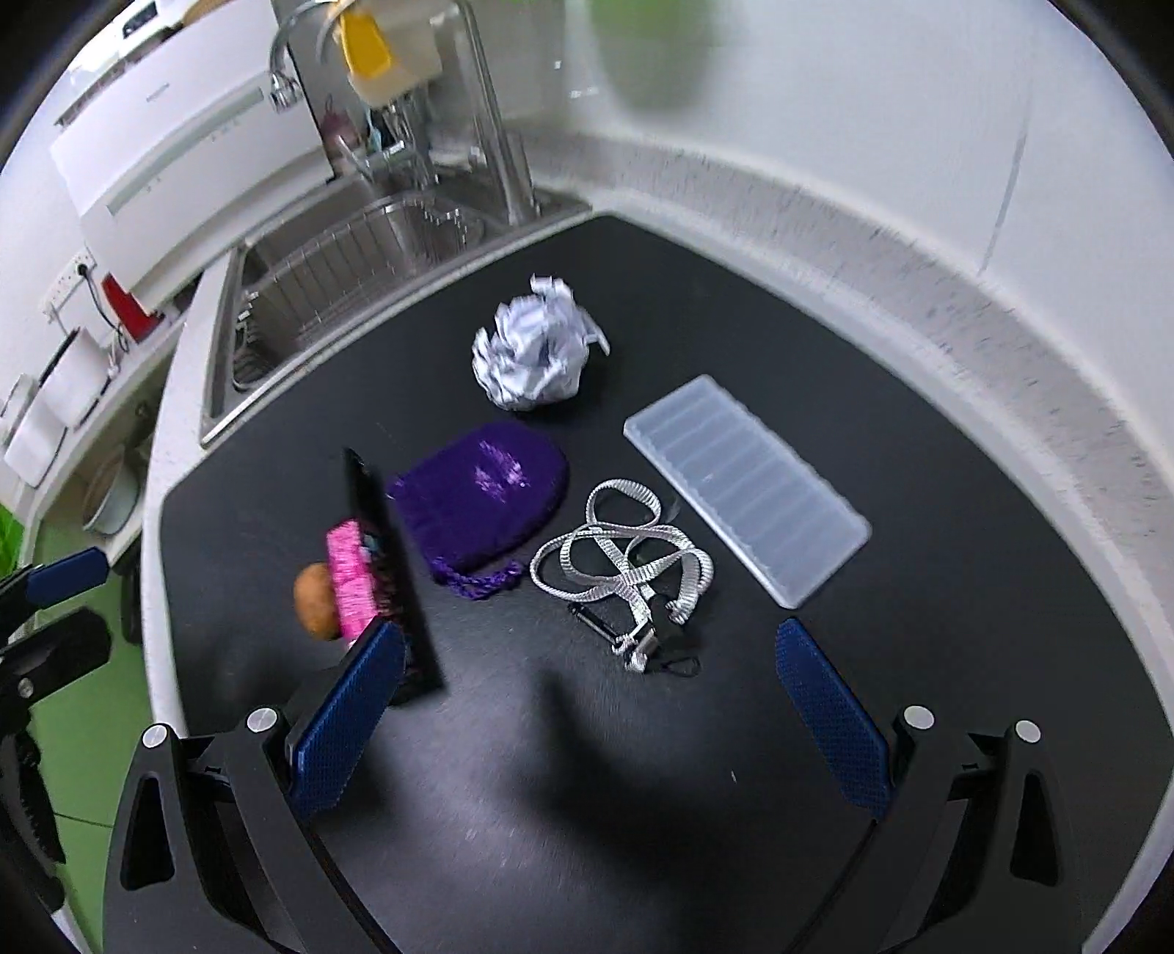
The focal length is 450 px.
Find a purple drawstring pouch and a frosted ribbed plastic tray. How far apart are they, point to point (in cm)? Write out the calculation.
Purple drawstring pouch: at (486, 492), depth: about 19.6 cm
Frosted ribbed plastic tray: at (784, 521), depth: about 16.6 cm
Difference in the image plane: about 12.3 cm
Depth difference = 19.6 - 16.6 = 3.0 cm
Distance = sqrt(difference in the image plane^2 + depth difference^2) = sqrt(12.3^2 + 3.0^2) = 12.7 cm
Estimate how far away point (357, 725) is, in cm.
7.9
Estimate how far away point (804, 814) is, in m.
0.117
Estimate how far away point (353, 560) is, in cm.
16.8
